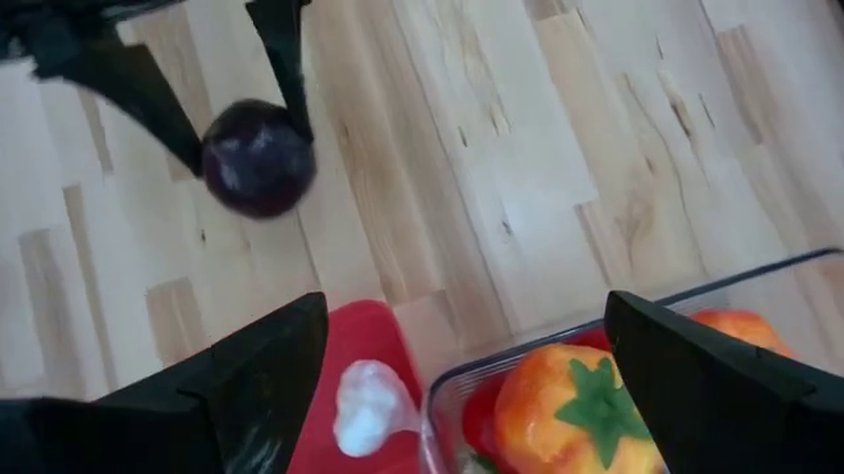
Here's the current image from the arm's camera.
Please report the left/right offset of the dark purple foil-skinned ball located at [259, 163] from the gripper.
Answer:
0.098 meters left or so.
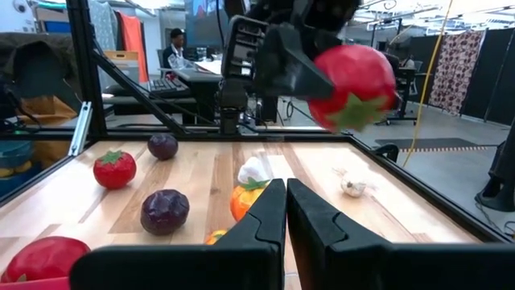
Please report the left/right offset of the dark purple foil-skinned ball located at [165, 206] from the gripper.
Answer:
0.142 meters left or so.
